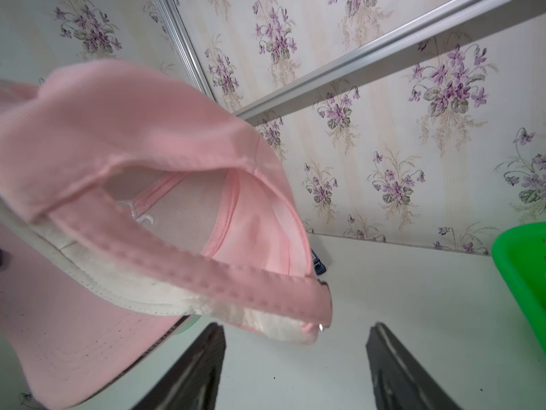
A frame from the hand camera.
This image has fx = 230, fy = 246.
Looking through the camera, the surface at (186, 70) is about 74.4 cm away.
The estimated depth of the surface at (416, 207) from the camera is 48.2 cm.
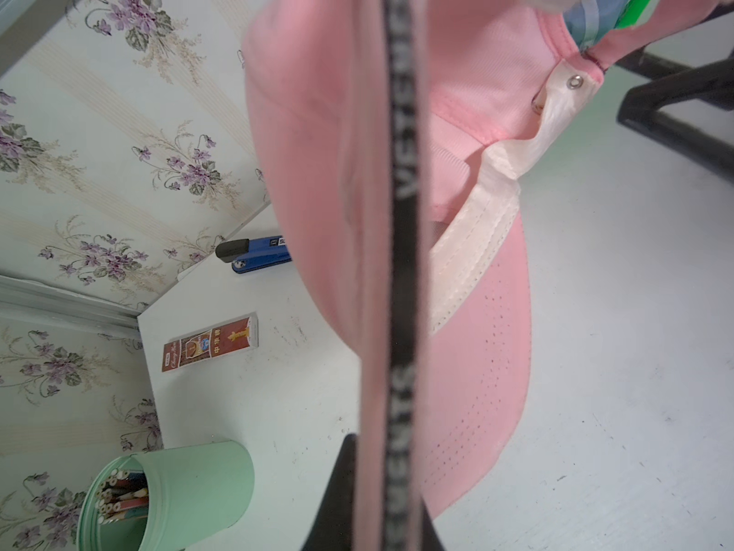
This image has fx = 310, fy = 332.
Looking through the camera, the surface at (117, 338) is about 64.1 cm away.
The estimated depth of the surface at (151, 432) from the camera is 58.4 cm.
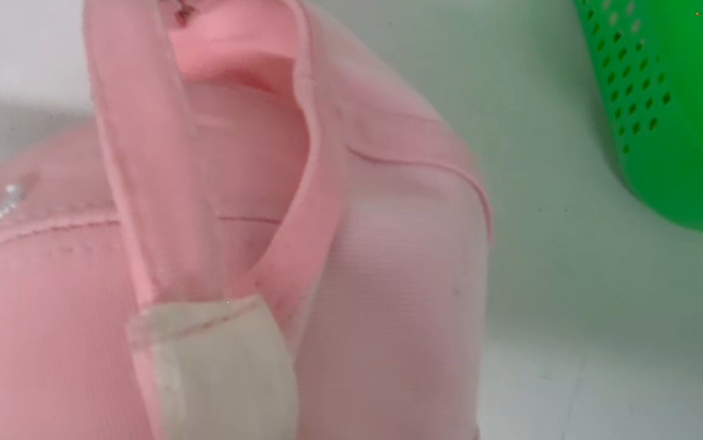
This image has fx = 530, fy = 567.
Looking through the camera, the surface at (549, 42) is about 28.9 cm away.
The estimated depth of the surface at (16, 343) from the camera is 8.6 cm.
